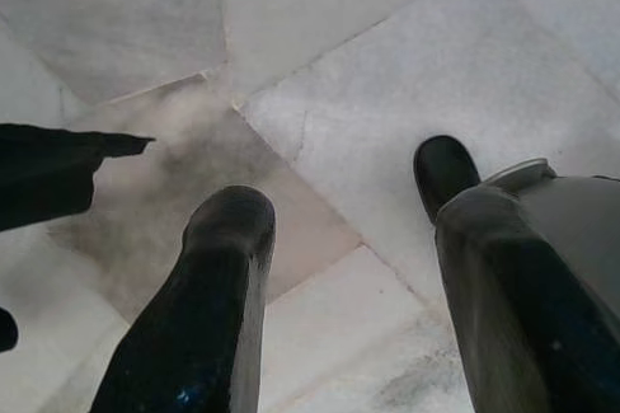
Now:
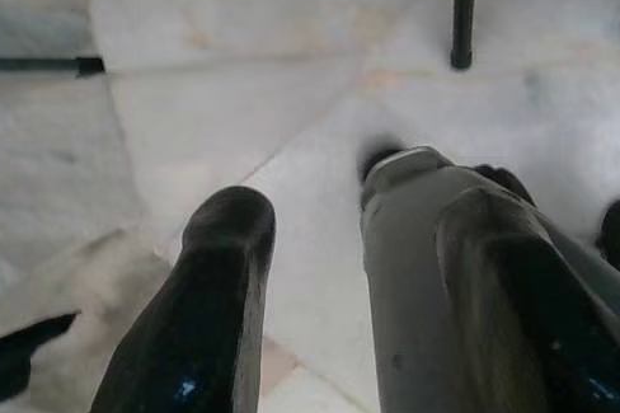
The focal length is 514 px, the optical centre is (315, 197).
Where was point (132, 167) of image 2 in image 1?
[225, 11]
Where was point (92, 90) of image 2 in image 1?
out of view
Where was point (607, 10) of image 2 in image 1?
out of view
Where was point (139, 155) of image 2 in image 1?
[234, 0]
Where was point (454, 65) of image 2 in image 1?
out of view
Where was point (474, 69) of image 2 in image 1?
out of view
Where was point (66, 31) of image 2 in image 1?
out of view
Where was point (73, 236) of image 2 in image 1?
[147, 76]
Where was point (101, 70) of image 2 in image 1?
out of view
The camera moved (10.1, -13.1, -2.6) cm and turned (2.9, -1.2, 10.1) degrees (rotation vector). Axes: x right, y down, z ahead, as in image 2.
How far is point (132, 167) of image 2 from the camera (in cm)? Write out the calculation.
In image 1: (225, 11)
Lens distortion: small
Without the rotation = (225, 11) rotated by (-2.9, 1.2, -10.1) degrees = (209, 58)
Shift in y = 58 − 167 = -109 px
Pixels from centre = 58 − 197 = -139 px
Depth = (focal length × move down − pixels from centre × move ahead) / shift = (514 × (-13.1) − (-139) × (-2.6)) / (-109) = (-6733.4 − 361.4) / (-109) = -7094.8 / (-109) = 65.1 cm
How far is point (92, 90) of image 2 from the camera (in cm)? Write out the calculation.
In image 1: out of view, so can't triangulate
Depth by eye ≈ 64.1 cm
